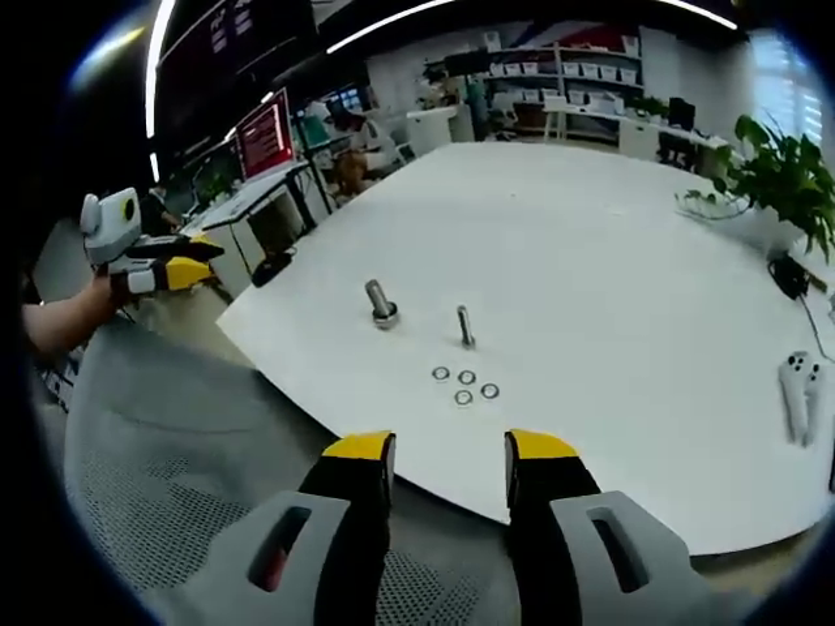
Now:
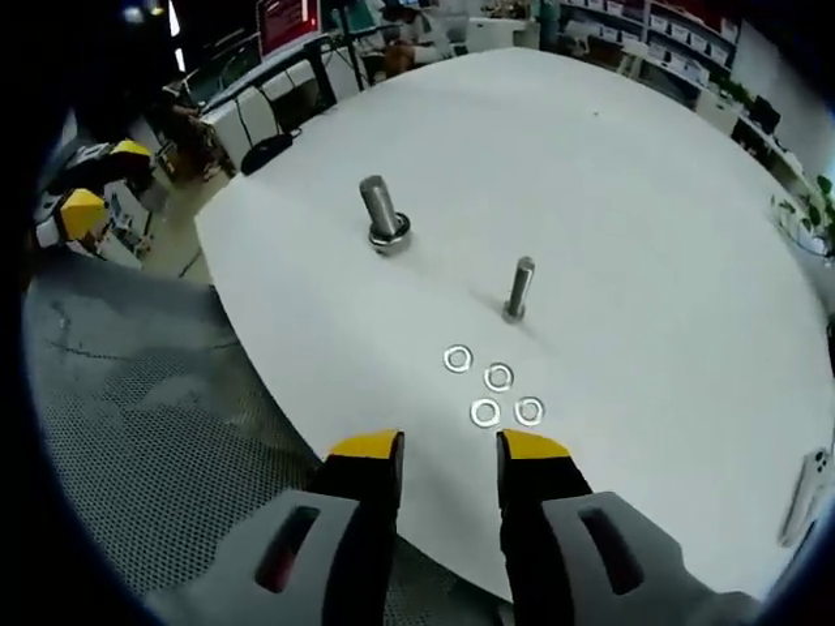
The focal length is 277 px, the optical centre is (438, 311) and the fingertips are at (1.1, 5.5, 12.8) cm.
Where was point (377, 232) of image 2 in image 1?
[378, 315]
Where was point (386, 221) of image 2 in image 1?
[383, 306]
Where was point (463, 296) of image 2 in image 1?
[437, 341]
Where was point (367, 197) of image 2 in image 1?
[370, 293]
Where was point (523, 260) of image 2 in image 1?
[459, 306]
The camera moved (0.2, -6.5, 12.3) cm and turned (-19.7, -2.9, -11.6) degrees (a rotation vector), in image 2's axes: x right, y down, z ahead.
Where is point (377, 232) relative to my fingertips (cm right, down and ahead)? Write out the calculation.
Match in image 1: (378, 315)
Lens distortion: too large to triangulate
Depth ≈ 21.3 cm
Right of the camera ≈ -4.9 cm
Down from the camera ≈ -6.4 cm
Offset = (right, down, depth) − fingertips = (-4.9, -6.4, 21.3) − (1.1, 5.5, 12.8) = (-6.0, -11.9, 8.5) cm
Between the fingers? no
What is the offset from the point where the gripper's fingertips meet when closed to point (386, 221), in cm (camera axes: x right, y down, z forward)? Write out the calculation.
Match in image 1: (383, 306)
Lens distortion: too large to triangulate
Depth ≈ 20.2 cm
Right of the camera ≈ -3.9 cm
Down from the camera ≈ -7.0 cm
Offset = (right, down, depth) − fingertips = (-3.9, -7.0, 20.2) − (1.1, 5.5, 12.8) = (-5.0, -12.5, 7.4) cm
Between the fingers? no
